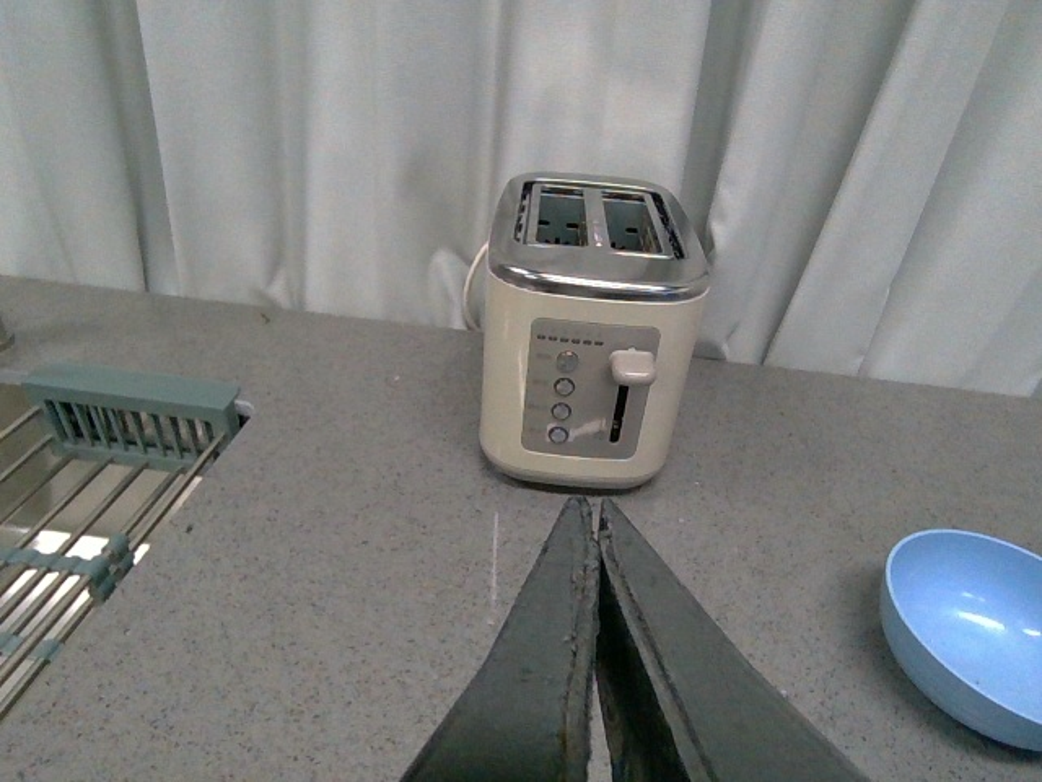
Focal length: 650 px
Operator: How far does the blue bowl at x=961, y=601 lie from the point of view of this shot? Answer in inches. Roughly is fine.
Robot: 17 inches
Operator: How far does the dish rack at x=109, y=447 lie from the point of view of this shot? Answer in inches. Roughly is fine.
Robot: 24 inches
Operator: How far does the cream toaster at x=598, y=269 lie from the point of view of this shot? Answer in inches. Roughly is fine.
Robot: 16 inches
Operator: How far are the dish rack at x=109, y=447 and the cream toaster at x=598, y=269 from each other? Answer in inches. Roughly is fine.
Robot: 20 inches
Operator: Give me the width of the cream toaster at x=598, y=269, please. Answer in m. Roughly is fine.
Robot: 0.14 metres
